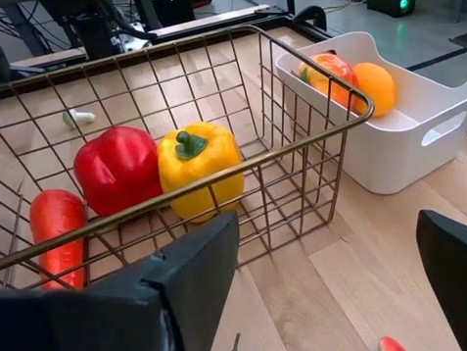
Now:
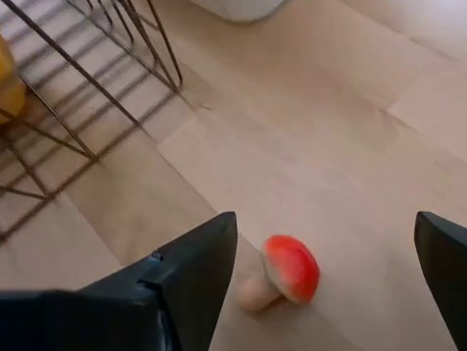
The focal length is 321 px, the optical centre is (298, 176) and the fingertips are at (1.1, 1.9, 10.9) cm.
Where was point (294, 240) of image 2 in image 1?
[398, 343]
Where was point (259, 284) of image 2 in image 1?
out of view
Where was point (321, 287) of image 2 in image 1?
out of view
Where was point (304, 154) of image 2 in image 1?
[407, 290]
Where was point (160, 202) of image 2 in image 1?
[306, 292]
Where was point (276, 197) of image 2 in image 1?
[384, 315]
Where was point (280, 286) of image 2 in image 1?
out of view
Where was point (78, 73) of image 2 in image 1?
[267, 195]
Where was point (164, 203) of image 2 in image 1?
[309, 294]
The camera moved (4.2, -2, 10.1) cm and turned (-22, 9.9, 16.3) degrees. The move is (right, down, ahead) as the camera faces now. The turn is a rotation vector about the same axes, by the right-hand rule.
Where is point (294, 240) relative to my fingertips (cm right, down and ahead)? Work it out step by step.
Same point in image 1: (398, 343)
Lens distortion: small
Without the rotation = (398, 343) rotated by (22, -9.9, -16.3) degrees = (354, 183)
Disparity in x = 354 - 294 = 60 px
Pixels from centre = 354 - 298 = 56 px
Depth = (focal length × move right - pixels from centre × move ahead) / disparity = (321 × 4.2 - 56 × 10.1) / 60 = (1348.2 - 565.6) / 60 = 782.6 / 60 = 13.0 cm
Right of the camera = (x - centre x) × depth / focal length = (294 - 298) × 13.0 / 321 = -0.2 cm
Down from the camera = (y - centre y) × depth / focal length = (240 - 176) × 13.0 / 321 = 2.6 cm
From the fingertips = (right, down, depth) - fingertips = (-0.2, 2.6, 13.0) - (1.1, 1.9, 10.9) = (-1.3, 0.7, 2.1) cm
Between the fingers? no
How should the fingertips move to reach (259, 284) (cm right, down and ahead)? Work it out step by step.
Same point in image 1: out of view, so can't triangulate
Depth ≈ 13.1 cm
Right of the camera = (x - centre x) × depth / focal length = (259 - 298) × 13.1 / 321 = -1.6 cm
Down from the camera = (y - centre y) × depth / focal length = (284 - 176) × 13.1 / 321 = 4.4 cm
From the fingertips = (right, down, depth) - fingertips = (-1.6, 4.4, 13.1) - (1.1, 1.9, 10.9) = (-2.7, 2.5, 2.2) cm
Between the fingers? no
